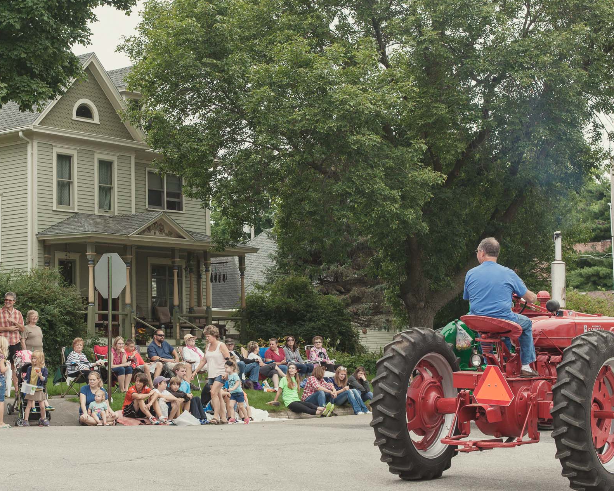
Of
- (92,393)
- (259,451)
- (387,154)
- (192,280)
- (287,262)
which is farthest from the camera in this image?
(287,262)

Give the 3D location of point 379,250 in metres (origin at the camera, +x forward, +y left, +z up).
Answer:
(33.55, -2.45, -0.16)

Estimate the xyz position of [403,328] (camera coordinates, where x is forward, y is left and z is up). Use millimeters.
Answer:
(44541, -4338, -3753)

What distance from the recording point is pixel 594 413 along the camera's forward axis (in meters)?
8.63

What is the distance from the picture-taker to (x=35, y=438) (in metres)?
14.0

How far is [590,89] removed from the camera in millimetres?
29800

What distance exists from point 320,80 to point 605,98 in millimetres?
9861

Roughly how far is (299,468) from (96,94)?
25.9 metres

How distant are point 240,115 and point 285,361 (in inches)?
316

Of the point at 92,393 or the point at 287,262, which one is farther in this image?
the point at 287,262

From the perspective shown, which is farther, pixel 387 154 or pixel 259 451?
pixel 387 154

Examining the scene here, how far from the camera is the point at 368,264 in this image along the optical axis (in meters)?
37.1

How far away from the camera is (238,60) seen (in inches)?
1121

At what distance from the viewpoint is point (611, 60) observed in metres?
31.0

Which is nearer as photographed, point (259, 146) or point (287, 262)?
point (259, 146)

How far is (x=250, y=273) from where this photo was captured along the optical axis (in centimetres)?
5778

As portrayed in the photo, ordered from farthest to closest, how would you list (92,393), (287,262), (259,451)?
(287,262)
(92,393)
(259,451)

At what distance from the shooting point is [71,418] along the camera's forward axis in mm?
18108

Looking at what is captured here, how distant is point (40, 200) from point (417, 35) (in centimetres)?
1323

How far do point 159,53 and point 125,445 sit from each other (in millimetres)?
18528

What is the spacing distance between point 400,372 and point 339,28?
23.7 meters

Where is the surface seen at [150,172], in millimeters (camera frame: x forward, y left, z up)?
(36414, 5744, 2684)

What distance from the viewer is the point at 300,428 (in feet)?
55.7
